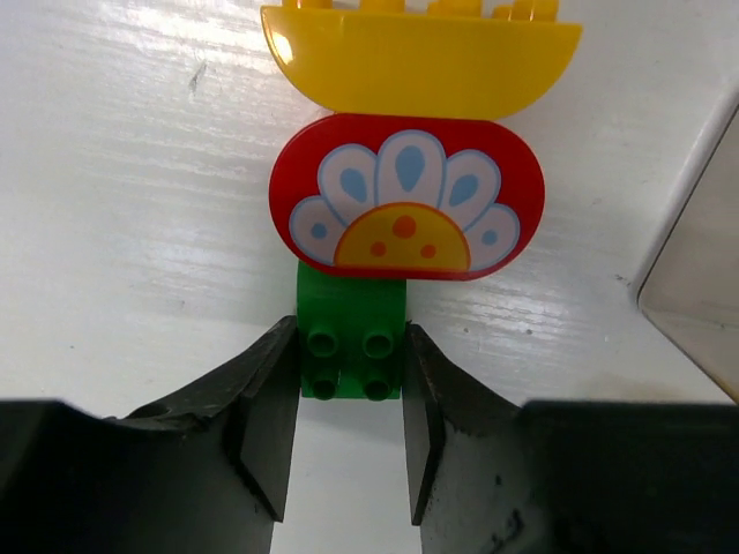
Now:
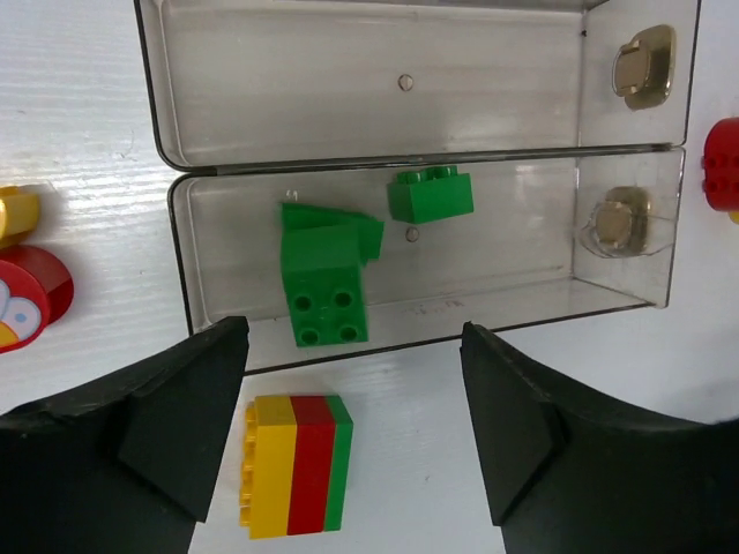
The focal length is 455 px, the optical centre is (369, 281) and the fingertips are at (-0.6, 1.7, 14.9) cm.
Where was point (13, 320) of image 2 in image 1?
[477, 241]
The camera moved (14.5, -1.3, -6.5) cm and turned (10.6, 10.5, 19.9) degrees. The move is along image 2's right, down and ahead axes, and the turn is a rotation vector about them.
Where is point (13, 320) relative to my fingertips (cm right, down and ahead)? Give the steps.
Match in image 1: (477, 241)
Lens distortion: small
Corrected for the turn = (477, 241) rotated by (-10.6, -10.5, -19.9) degrees = (388, 305)
Parallax in x = 388 - 13 = 375 px
Pixels from centre = 388 - 369 = 19 px
Depth = (focal length × move right - pixels from centre × move ahead) / parallax = (455 × 14.5 - 19 × (-6.5)) / 375 = (6597.5 - (-123.5)) / 375 = 6721 / 375 = 17.9 cm
Right of the camera ≈ -14.2 cm
Down from the camera ≈ 1.6 cm
Offset = (right, down, depth) - fingertips = (-14.2, 1.6, 17.9) - (-0.6, 1.7, 14.9) = (-13.6, -0.1, 3.0) cm
Between the fingers? no
